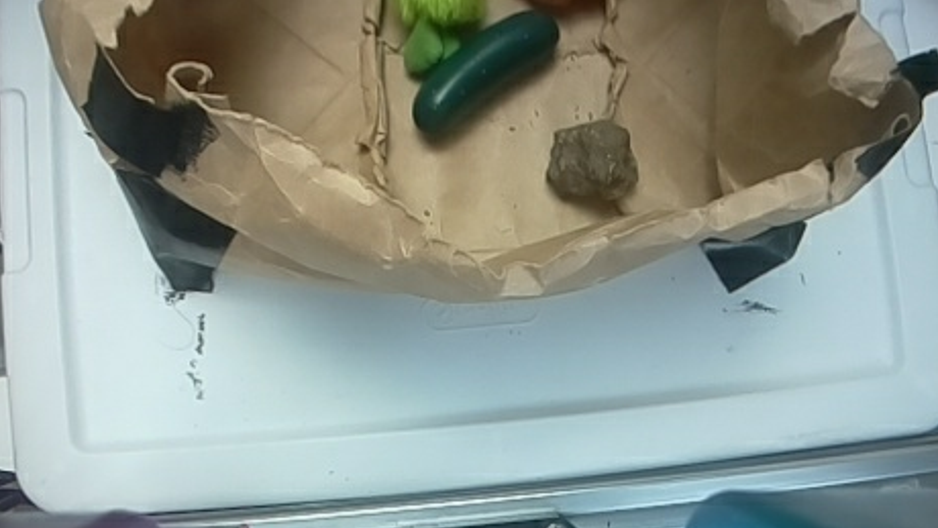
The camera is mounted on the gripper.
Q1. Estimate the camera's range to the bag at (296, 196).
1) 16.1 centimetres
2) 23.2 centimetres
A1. 1

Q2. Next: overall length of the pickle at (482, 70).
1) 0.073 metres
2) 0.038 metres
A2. 1

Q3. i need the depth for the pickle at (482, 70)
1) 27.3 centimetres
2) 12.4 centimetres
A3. 1

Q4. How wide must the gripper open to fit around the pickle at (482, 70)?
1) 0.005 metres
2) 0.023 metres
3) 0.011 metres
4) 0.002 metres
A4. 2

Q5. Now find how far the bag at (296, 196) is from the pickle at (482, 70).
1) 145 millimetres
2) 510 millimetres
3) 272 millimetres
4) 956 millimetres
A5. 1

